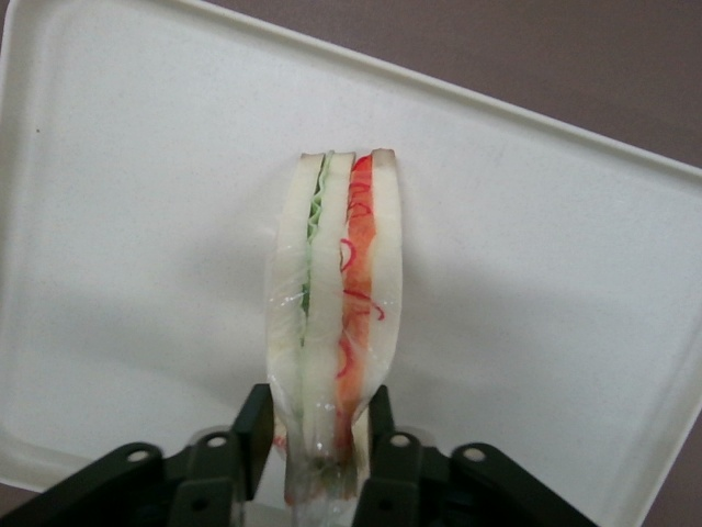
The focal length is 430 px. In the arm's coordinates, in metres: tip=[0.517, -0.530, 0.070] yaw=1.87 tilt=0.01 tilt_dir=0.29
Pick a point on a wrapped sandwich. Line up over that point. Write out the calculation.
Wrapped sandwich: at (335, 351)
Spot straight below the gripper: (322, 405)
Offset right in the image ≈ 0.006 m
Offset up in the image ≈ 0.026 m
Image right, in the arm's axes = (cos(yaw), sin(yaw)) = (cos(1.87), sin(1.87)) = (-0.295, 0.956)
Image up, in the arm's axes = (-sin(yaw), cos(yaw)) = (-0.956, -0.295)
Move = offset right * image right + offset up * image up = 0.006 * (-0.295, 0.956) + 0.026 * (-0.956, -0.295) = (-0.027, -0.002) m
Goal = tip + move = (0.517, -0.530) + (-0.027, -0.002) = (0.490, -0.532) m
Length of the move = sqrt((-0.027)^2 + (-0.002)^2) = 0.027 m
Lined up already (within 0.02 m)? 0.027 >= 0.02, so no
